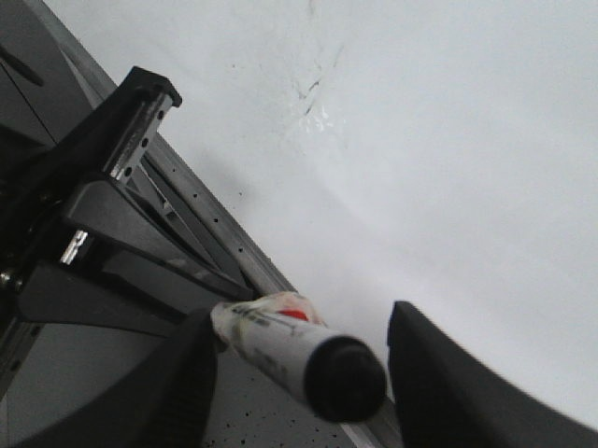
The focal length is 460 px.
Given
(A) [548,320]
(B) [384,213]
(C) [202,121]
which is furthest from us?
(C) [202,121]

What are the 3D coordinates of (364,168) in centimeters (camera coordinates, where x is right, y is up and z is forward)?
(3.4, 2.5, 25.3)

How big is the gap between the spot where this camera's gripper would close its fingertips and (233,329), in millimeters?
24

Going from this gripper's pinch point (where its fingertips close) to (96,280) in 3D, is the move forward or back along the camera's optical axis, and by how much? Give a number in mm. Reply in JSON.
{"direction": "forward", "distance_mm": 55}

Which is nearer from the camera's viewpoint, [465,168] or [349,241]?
[465,168]

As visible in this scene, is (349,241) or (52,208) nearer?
(52,208)

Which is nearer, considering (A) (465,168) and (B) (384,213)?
(A) (465,168)

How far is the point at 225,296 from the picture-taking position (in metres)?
0.17

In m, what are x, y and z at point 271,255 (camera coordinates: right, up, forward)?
(-0.020, -0.026, 0.291)

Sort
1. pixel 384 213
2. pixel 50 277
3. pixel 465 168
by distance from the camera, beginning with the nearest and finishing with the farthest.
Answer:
pixel 50 277
pixel 465 168
pixel 384 213

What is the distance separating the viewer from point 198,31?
1.132 feet

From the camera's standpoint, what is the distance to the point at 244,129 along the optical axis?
31.1cm

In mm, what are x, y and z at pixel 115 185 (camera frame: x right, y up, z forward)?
(-71, 11, 173)

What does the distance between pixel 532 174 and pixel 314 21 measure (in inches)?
6.18

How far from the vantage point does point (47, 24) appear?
493 mm

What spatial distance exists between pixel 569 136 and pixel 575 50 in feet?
0.12

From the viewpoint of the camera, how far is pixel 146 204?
0.669 feet

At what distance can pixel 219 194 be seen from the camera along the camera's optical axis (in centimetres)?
32.3

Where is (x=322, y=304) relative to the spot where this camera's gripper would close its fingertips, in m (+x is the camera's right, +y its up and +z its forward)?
(0.011, -0.021, 0.148)

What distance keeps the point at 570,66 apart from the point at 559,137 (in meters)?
0.03

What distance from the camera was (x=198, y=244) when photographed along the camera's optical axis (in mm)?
324

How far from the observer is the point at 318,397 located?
3.19 inches

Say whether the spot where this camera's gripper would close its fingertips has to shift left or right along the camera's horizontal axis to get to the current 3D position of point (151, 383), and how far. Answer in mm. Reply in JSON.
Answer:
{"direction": "left", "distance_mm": 26}

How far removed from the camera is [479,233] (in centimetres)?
21.5

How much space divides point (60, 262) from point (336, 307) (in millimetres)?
144

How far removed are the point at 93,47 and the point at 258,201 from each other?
0.864 feet

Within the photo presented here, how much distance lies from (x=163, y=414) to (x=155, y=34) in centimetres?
36.8
